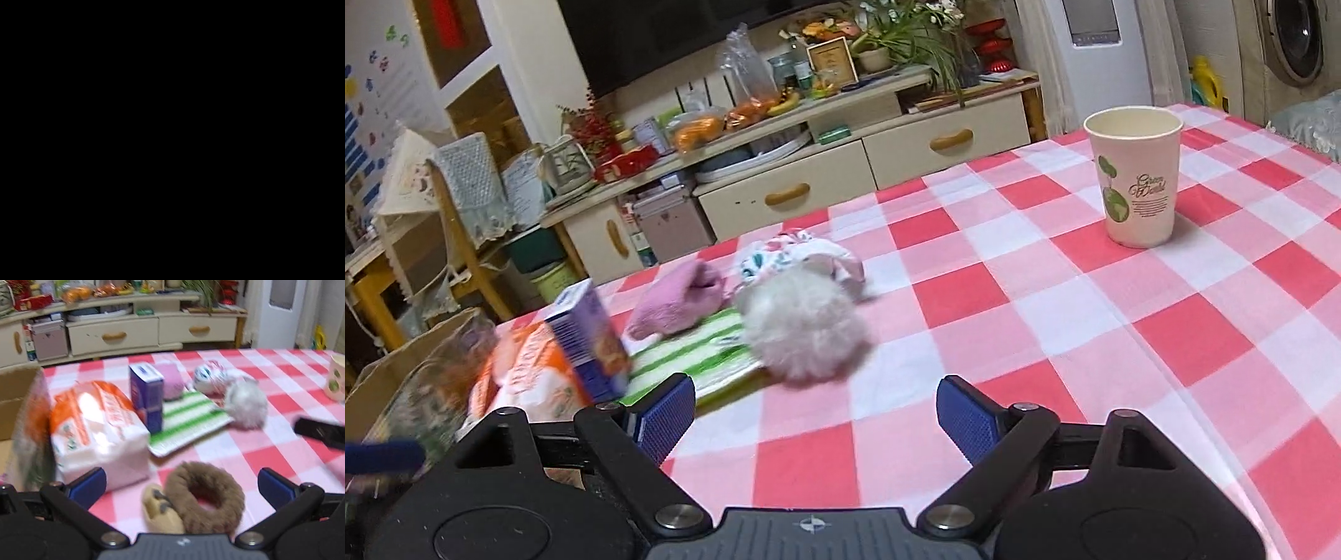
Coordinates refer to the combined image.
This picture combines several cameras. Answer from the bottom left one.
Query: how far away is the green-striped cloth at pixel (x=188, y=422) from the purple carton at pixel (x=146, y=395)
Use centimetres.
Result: Roughly 7.5 cm
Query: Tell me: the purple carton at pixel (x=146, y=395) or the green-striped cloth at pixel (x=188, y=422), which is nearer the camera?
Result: The purple carton
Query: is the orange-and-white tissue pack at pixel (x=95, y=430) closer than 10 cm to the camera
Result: No
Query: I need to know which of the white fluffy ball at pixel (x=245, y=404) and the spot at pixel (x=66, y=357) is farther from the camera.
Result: The spot at pixel (x=66, y=357)
